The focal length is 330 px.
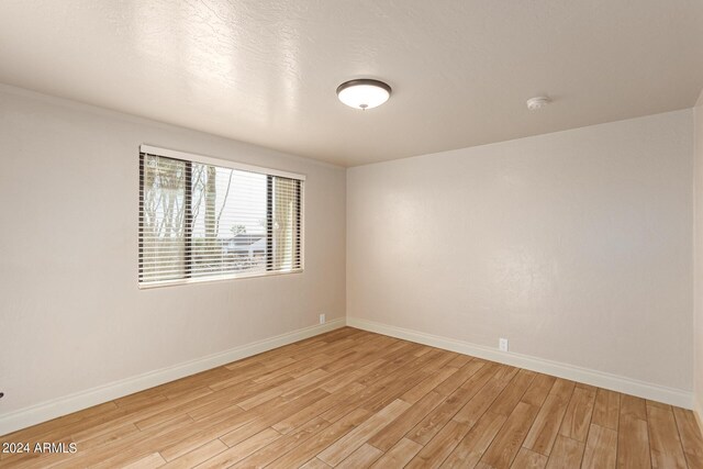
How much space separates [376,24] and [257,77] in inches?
36.5

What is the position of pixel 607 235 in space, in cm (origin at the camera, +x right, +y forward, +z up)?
(236, 300, -1)

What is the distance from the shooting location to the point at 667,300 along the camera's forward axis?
2.76 metres

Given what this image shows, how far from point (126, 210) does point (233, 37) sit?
1934 mm

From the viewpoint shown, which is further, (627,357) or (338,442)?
(627,357)

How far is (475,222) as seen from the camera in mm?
3832

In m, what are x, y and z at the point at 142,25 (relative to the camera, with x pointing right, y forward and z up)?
(-1.05, 1.64, 1.05)

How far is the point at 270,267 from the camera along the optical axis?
4.06 metres

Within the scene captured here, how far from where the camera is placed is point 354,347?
13.3 feet

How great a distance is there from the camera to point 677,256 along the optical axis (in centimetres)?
272

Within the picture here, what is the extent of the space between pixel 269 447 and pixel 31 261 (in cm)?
219

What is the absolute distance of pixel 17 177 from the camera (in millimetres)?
2346

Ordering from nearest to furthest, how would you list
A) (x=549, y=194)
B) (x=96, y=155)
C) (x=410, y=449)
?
(x=410, y=449) → (x=96, y=155) → (x=549, y=194)

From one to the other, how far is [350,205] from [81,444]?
382cm

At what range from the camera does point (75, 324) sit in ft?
8.48

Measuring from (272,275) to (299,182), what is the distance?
1.29m

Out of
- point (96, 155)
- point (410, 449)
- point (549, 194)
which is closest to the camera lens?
point (410, 449)

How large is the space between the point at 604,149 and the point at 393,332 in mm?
3144

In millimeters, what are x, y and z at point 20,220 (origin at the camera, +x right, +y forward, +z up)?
(-2392, 2357, 103)

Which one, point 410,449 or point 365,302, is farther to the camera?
point 365,302

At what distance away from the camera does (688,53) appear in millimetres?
1843

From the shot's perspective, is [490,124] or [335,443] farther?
[490,124]

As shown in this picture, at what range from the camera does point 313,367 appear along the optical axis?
3.44 m
